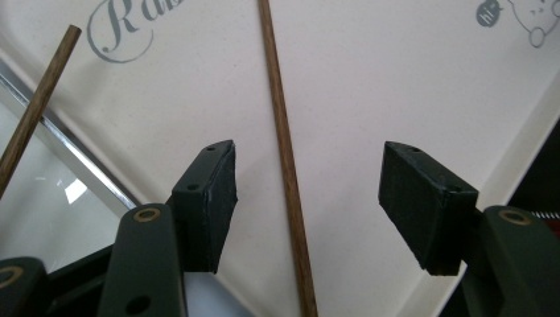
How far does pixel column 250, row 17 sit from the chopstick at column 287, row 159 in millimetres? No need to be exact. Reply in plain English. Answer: Roughly 82 mm in a straight line.
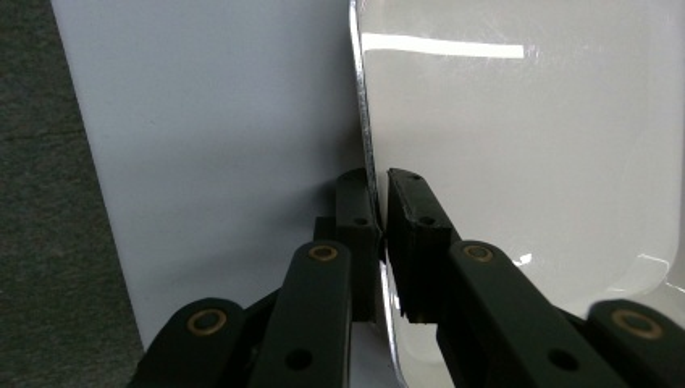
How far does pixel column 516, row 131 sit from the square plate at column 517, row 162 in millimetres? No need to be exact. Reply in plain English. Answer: Roughly 10 mm in a straight line.
